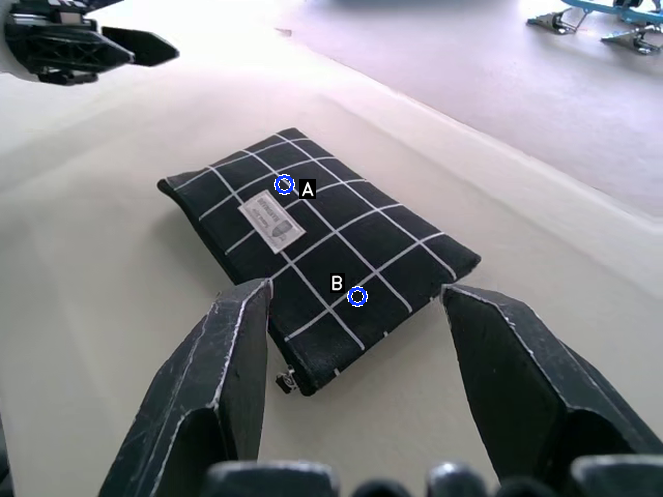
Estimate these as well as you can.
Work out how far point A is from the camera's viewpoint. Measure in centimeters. around 27.0 centimeters
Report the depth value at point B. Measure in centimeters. around 21.1 centimeters
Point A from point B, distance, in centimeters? around 9.9 centimeters
